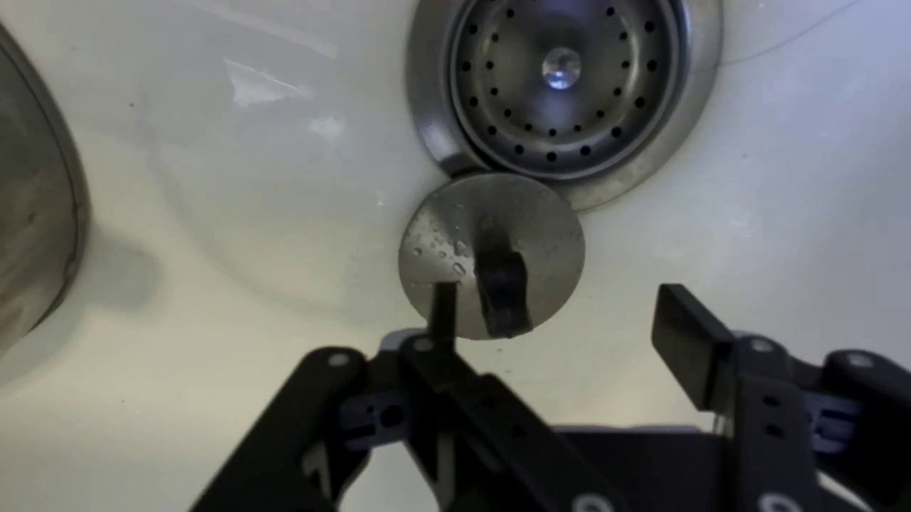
Report the depth value at the black handle at (502, 294). A rough figure will do. Spell it out. Answer: eighteen centimetres
Depth estimate for the small round metal lid at (435, 245), please. A rough figure will do. Spell it out. Answer: twenty centimetres
Compute the norm of the vector from the small round metal lid at (435, 245) to the drain at (559, 114). A rough figure will do. Spell it out. Answer: seven centimetres
How long do you think the black handle at (502, 294) is? A rough figure will do. Spell it out. Answer: three centimetres
